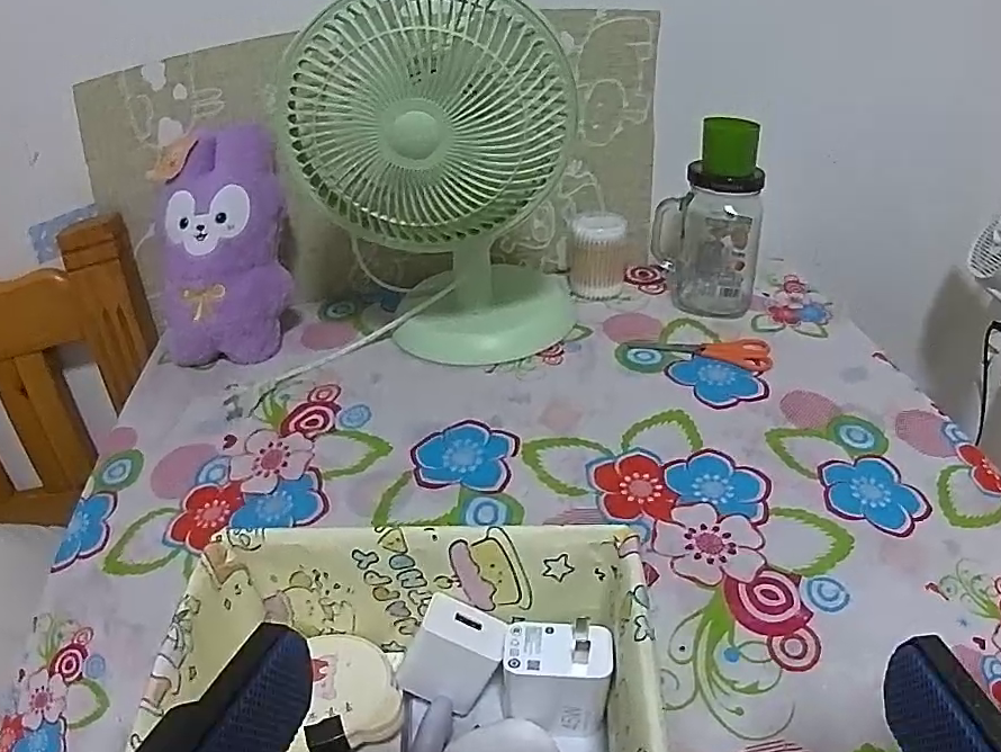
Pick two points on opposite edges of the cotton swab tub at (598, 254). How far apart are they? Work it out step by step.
Real span ~ 8.7 cm
Opposite edges: (598, 214), (598, 300)
Span in pixels = 300 - 214 = 86 px
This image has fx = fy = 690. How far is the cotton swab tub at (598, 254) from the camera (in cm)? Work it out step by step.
Distance = focal length * real span / span in pixels = 690 * 8.7 / 86 = 69.8 cm
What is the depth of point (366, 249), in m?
0.69
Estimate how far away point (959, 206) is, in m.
0.83
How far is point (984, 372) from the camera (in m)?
0.81
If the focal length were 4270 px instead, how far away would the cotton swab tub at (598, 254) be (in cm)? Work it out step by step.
Distance = focal length * real span / span in pixels = 4270 * 8.7 / 86 = 432.0 cm
